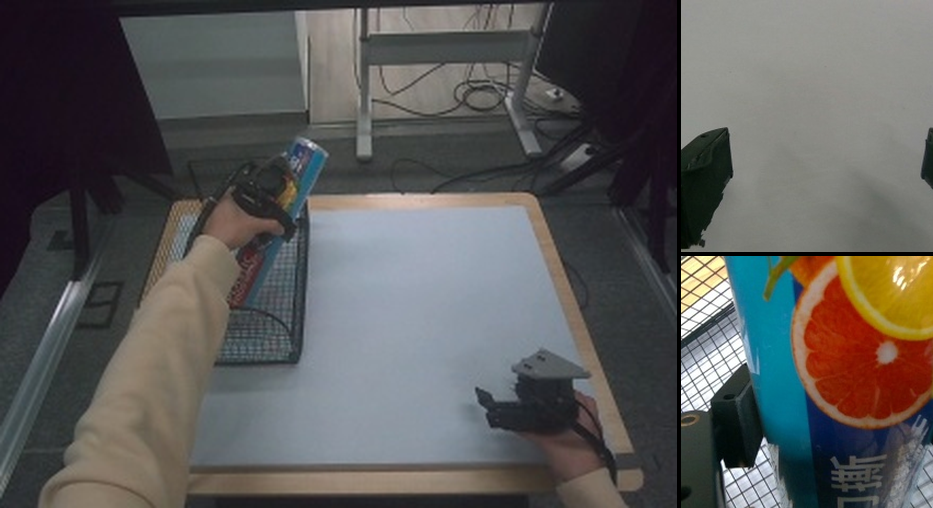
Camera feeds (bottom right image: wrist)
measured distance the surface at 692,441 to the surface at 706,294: 20.7cm
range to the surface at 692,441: 6.7cm
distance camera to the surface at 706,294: 23.6cm
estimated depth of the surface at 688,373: 24.1cm
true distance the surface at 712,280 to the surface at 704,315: 3.5cm
